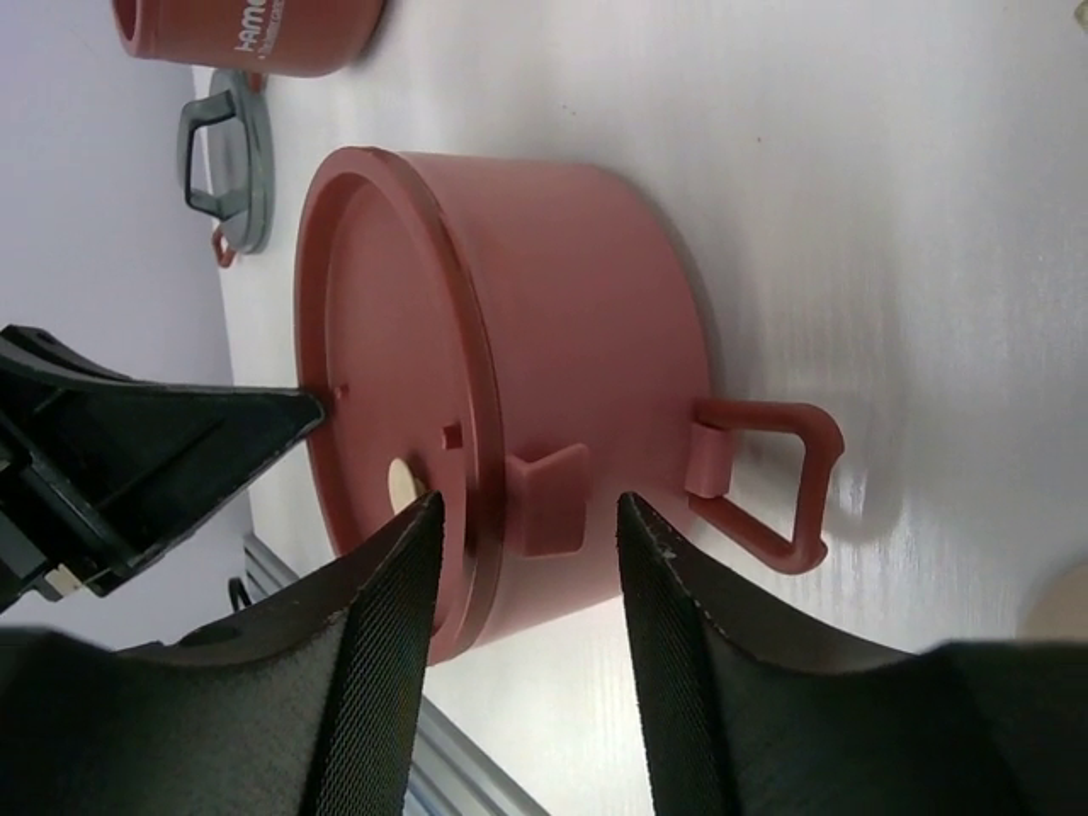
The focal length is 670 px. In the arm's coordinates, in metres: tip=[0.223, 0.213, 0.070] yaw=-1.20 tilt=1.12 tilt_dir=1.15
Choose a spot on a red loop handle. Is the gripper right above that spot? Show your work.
Red loop handle: at (810, 424)
Where the gripper would land: (527, 503)
Offset right in the picture ~ 0.036 m
Offset up in the picture ~ 0.019 m
Picture right, in the arm's axes = (cos(yaw), sin(yaw)) = (cos(-1.20), sin(-1.20)) = (0.362, -0.932)
Picture up, in the arm's axes = (-sin(yaw), cos(yaw)) = (0.932, 0.362)
Move = offset right * picture right + offset up * picture up = 0.036 * (0.362, -0.932) + 0.019 * (0.932, 0.362) = (0.031, -0.027) m
Goal = tip + move = (0.223, 0.213) + (0.031, -0.027) = (0.254, 0.186) m
Length of the move = sqrt(0.031**2 + (-0.027)**2) = 0.041 m
Lined up (within 0.02 m)? 0.041 >= 0.02, so no
